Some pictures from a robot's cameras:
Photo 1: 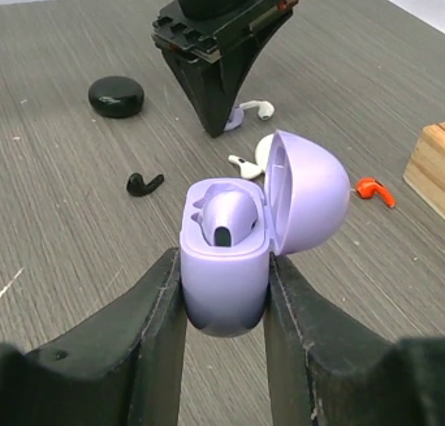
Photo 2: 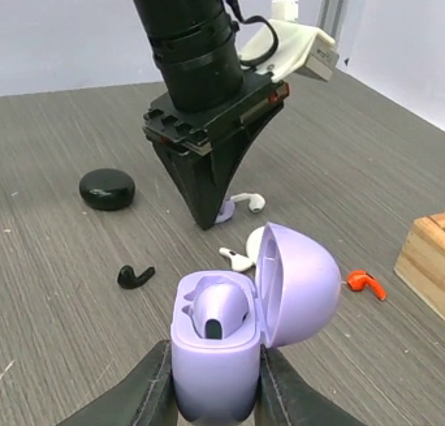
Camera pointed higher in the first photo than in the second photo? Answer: no
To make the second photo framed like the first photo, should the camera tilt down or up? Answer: down
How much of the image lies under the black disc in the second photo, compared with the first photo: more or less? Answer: less
